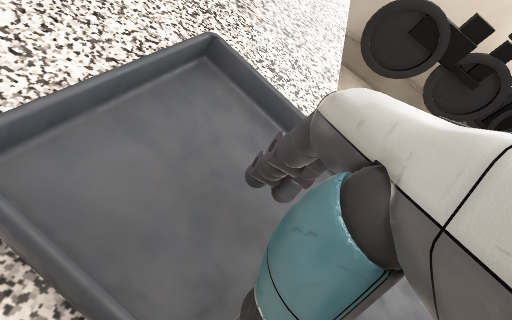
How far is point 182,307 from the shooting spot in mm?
255

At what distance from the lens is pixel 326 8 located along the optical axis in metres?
0.795

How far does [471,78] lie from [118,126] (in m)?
2.612

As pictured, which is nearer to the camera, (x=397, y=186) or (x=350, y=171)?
(x=397, y=186)

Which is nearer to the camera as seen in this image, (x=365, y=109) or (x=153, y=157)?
(x=365, y=109)

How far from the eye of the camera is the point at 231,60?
41.6 cm

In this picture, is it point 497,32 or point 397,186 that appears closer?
point 397,186

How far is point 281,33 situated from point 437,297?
1.937 feet

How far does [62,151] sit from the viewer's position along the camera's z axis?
0.895 ft

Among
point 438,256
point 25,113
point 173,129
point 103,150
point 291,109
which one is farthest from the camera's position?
point 291,109

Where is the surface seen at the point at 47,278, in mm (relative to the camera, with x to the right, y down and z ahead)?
(-133, 75, 219)

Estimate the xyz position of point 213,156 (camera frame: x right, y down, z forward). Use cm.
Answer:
(-4.3, -0.4, 35.2)

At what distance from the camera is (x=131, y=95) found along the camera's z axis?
33.9 cm

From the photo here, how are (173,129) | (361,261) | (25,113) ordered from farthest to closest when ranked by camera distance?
(173,129)
(25,113)
(361,261)

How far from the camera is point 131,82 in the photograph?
0.329 m

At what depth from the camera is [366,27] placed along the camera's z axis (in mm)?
2240

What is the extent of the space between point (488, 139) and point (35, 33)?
0.386 m

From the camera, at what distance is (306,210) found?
0.339ft

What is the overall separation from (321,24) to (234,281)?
0.607 meters

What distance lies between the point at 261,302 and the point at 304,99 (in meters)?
0.444

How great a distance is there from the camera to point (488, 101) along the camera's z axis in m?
2.452

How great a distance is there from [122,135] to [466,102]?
9.073 ft

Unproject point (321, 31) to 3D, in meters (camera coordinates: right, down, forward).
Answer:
(0.135, -0.264, 0.707)
